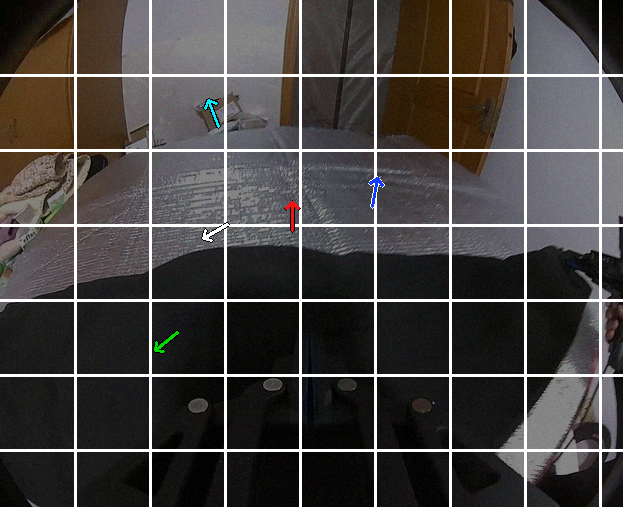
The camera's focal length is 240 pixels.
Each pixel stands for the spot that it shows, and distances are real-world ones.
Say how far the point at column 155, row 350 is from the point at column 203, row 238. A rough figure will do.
118 mm.

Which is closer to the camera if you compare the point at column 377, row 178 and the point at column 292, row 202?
The point at column 292, row 202.

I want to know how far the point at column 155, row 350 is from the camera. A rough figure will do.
104 mm.

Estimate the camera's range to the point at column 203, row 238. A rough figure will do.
197 mm.

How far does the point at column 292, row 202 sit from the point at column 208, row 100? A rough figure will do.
1281 mm.

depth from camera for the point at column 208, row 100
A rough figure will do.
988 mm.

